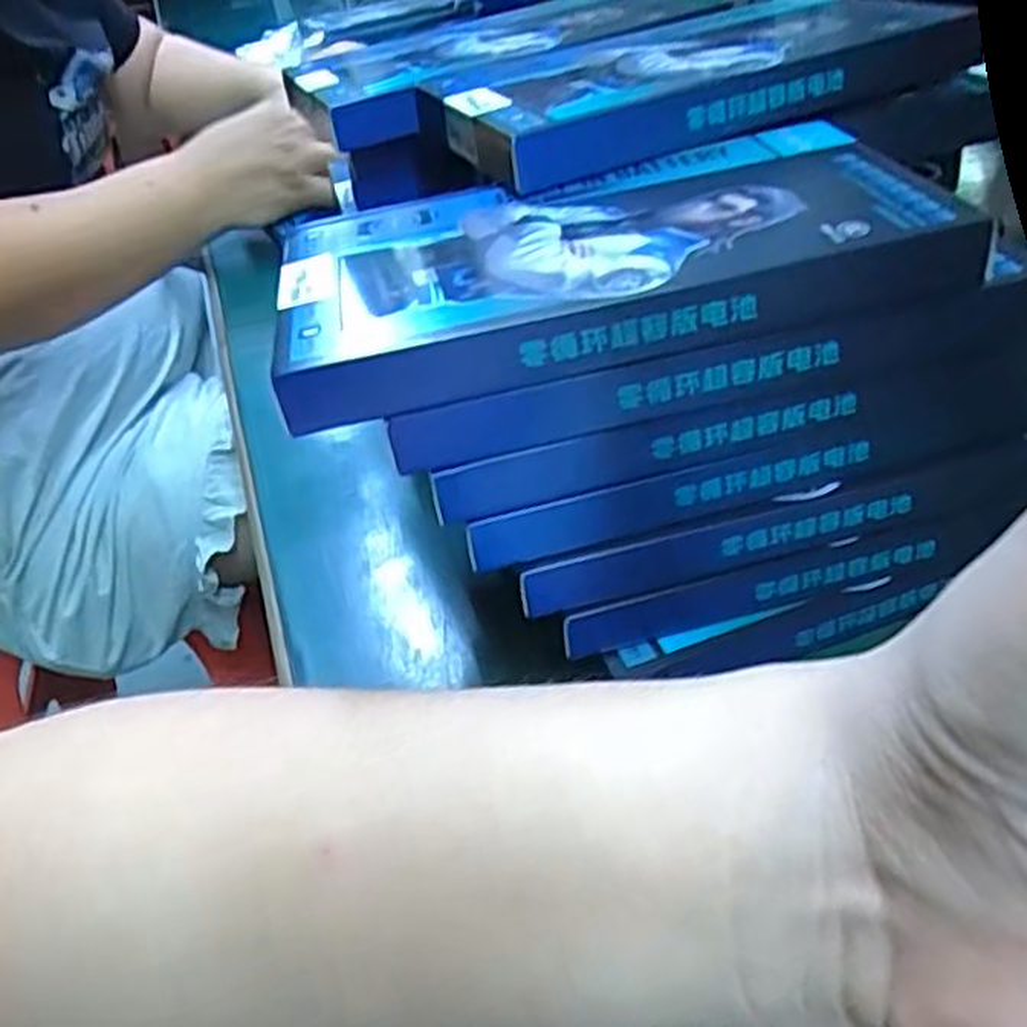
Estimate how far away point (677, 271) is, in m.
0.223
